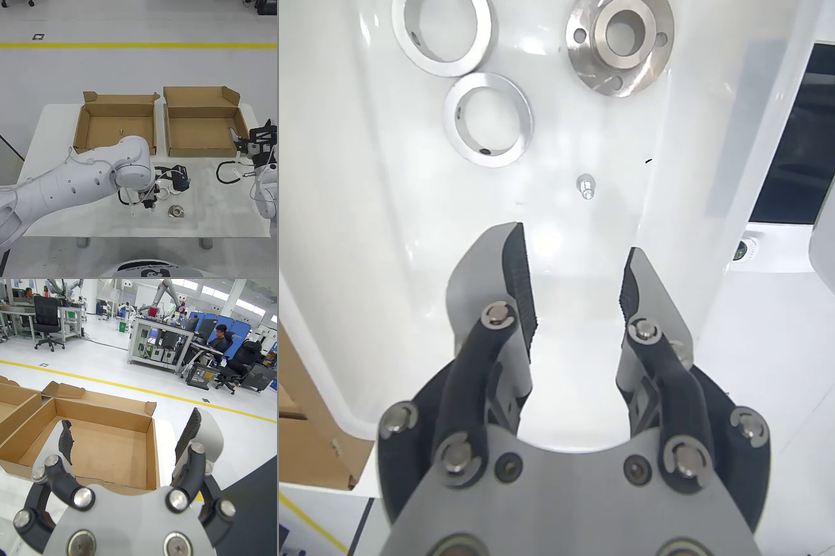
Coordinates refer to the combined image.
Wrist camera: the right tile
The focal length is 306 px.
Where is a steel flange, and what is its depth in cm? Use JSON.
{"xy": [589, 63], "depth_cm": 16.2}
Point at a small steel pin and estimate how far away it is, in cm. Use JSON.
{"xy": [585, 185], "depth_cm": 20.2}
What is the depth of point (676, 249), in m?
0.23
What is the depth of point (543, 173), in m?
0.20
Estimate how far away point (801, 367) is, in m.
1.38
